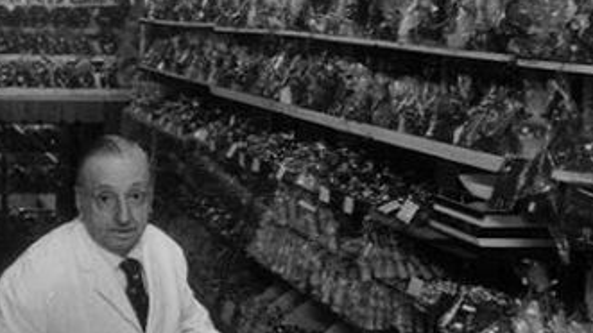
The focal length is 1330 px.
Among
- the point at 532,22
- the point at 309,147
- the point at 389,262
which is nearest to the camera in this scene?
the point at 532,22

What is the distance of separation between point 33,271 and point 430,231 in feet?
4.74

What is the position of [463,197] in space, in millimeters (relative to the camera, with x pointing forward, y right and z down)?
(3601, 450, 85)

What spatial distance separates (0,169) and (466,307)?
124 cm

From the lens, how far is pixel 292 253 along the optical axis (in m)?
5.00

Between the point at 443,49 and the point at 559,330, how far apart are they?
3.55ft

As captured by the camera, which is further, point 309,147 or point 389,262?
point 309,147

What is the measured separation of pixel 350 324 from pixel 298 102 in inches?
33.4

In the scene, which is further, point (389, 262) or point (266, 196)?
point (266, 196)

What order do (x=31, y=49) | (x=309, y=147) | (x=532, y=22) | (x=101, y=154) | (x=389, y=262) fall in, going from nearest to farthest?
1. (x=101, y=154)
2. (x=532, y=22)
3. (x=389, y=262)
4. (x=309, y=147)
5. (x=31, y=49)

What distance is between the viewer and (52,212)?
2.77 m

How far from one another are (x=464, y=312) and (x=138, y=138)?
3.49 meters

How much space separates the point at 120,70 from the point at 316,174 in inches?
127

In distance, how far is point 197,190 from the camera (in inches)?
240

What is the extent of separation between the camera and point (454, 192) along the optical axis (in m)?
3.74

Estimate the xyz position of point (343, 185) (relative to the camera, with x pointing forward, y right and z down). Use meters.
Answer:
(4.39, 0.15, 0.06)

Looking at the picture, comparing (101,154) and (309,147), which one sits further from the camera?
(309,147)

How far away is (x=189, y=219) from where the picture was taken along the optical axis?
19.6ft

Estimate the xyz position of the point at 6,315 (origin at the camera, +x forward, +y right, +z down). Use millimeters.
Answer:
(2520, -556, 286)

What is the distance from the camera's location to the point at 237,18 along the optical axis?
231 inches

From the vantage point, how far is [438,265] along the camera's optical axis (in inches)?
158

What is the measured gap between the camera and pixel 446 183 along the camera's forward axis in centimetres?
403

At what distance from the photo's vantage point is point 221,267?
5.62 m
